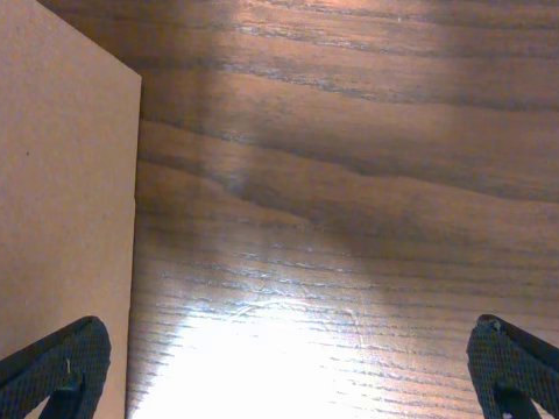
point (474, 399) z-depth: 152 mm
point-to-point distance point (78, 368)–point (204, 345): 80 mm
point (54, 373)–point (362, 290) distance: 111 mm
